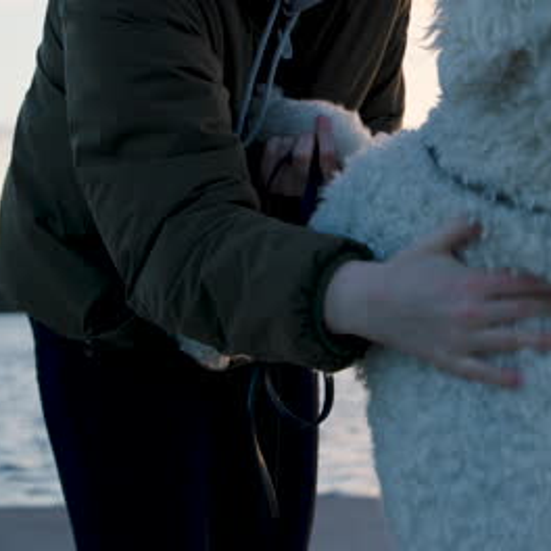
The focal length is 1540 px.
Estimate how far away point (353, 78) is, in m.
1.603
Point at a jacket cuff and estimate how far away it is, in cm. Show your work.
Position in the image: (328, 339)
Opposite edges: (334, 370), (349, 243)
Size in pixels = sqrt((349 - 334)^2 + (370 - 243)^2) = 128 px
Physical size: about 10.0 cm
Depth = focal length * physical size / size in pixels = 1540 * 10.0 / 128 = 120.3 cm
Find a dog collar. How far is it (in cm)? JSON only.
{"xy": [495, 193], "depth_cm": 116.7}
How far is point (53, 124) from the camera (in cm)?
143.2
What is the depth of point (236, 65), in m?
1.406
